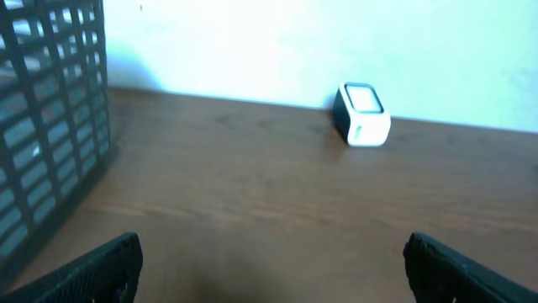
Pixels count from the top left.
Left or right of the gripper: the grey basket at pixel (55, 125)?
left
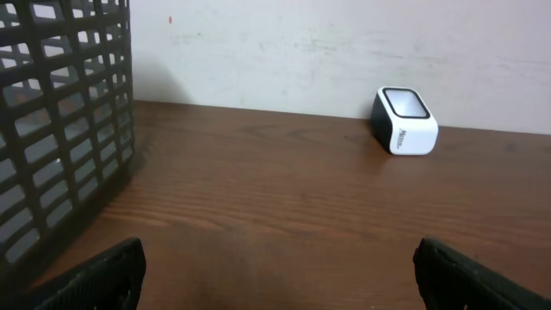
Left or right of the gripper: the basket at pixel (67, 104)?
left
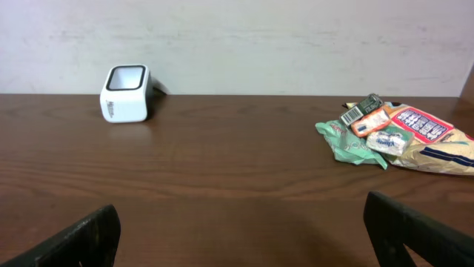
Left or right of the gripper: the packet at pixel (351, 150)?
right
